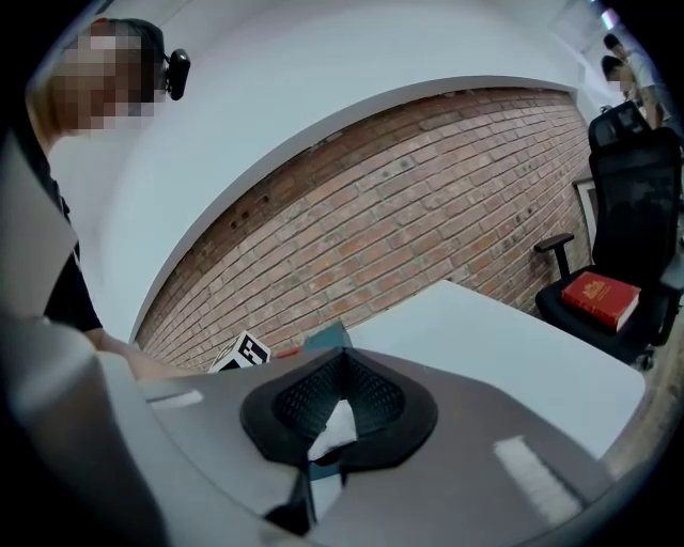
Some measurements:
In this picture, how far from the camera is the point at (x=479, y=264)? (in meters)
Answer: 0.540m
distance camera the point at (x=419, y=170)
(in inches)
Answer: 20.5in
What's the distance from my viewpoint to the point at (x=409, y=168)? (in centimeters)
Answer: 52.4cm
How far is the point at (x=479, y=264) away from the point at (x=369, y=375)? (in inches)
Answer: 27.8in
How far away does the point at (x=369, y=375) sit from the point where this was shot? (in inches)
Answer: 3.1in
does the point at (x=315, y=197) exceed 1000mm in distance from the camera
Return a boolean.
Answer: false
